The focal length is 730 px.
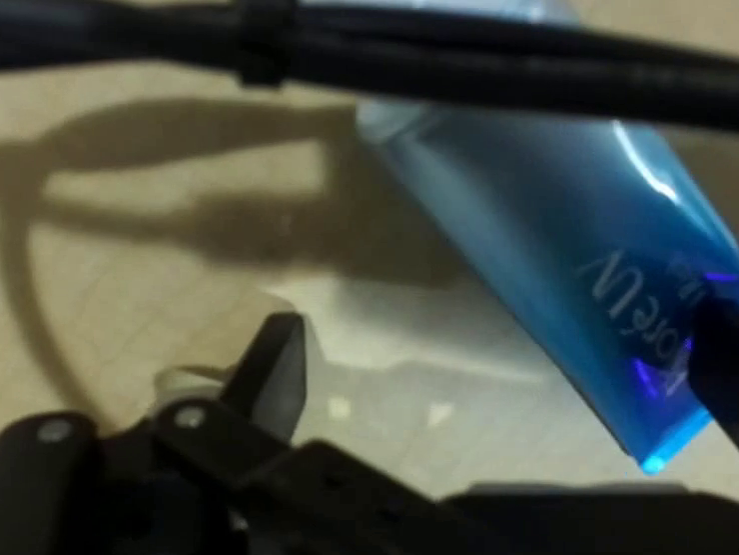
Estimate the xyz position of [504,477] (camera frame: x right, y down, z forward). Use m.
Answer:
(0.034, 0.050, 0.184)

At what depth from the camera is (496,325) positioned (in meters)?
0.167

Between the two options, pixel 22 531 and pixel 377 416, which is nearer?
pixel 22 531

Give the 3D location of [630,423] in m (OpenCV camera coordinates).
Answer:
(0.054, 0.030, 0.153)

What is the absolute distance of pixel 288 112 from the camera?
0.138 meters

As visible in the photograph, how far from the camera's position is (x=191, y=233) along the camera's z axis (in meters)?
0.143

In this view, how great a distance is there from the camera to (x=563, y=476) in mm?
188

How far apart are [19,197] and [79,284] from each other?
0.065 feet

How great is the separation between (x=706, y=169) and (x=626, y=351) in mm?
48

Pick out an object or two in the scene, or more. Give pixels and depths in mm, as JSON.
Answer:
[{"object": "blue UV squeeze tube", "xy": [546, 216], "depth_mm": 134}]

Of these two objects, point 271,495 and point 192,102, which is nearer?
point 271,495

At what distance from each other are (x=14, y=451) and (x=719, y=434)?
0.169 m

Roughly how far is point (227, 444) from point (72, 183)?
0.061 meters

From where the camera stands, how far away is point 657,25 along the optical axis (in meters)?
0.147

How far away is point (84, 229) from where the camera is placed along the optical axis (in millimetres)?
138

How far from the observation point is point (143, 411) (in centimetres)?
15.6

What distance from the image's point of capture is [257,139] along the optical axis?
13.9 centimetres

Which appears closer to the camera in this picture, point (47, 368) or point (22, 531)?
point (22, 531)
